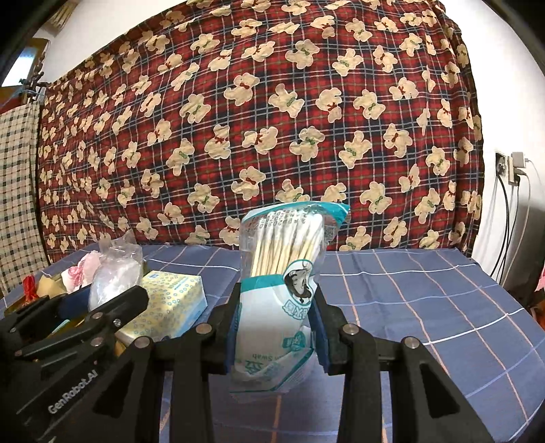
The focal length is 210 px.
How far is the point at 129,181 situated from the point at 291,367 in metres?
0.568

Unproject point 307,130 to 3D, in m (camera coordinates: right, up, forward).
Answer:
(0.065, 0.210, 0.384)

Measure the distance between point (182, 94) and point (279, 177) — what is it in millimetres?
301

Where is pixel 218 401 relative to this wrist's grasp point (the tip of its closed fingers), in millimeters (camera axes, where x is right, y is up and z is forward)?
(-51, -112, 9)

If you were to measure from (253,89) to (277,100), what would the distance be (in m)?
0.055

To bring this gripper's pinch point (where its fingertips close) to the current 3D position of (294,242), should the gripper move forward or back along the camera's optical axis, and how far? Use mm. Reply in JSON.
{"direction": "back", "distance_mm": 25}

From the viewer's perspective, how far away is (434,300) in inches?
9.75

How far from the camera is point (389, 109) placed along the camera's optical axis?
0.348 metres

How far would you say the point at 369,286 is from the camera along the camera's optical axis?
315mm

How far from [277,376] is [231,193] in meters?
0.407

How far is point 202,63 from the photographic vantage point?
1.134ft

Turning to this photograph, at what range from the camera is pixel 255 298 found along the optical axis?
0.293ft

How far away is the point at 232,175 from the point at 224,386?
385 millimetres

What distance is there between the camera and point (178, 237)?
49.5 cm

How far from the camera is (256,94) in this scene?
14.06 inches

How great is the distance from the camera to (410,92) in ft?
1.040

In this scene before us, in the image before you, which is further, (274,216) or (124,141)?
(124,141)

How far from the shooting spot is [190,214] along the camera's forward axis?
1.525ft

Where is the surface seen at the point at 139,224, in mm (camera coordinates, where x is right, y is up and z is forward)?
(-373, 29, 488)

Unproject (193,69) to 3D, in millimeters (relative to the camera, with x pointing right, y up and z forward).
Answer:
(-192, 389, 350)

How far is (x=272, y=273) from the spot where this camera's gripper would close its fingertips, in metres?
0.037

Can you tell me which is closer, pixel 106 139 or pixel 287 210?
pixel 287 210

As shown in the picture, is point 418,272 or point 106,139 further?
point 106,139

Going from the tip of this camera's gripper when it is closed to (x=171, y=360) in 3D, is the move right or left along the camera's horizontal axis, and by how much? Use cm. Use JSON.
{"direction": "left", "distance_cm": 4.1}

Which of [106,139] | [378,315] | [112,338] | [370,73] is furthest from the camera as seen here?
[106,139]

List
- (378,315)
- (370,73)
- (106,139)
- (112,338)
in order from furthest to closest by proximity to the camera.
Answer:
1. (106,139)
2. (370,73)
3. (378,315)
4. (112,338)

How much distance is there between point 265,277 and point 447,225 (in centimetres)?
55.5
